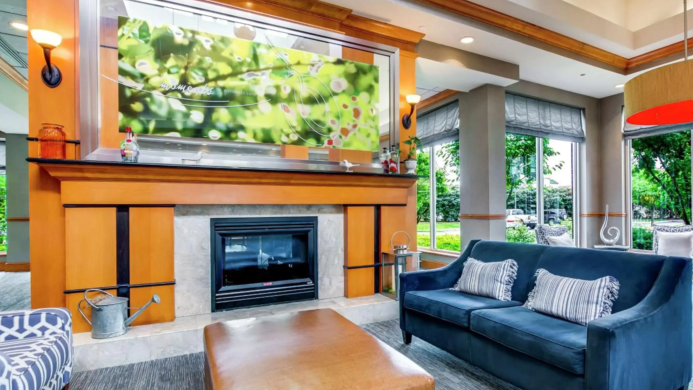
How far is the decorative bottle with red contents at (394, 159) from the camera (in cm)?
399.4
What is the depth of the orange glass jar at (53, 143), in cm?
267.0
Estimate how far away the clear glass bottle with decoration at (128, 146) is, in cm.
282.4
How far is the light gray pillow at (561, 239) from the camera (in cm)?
518.0
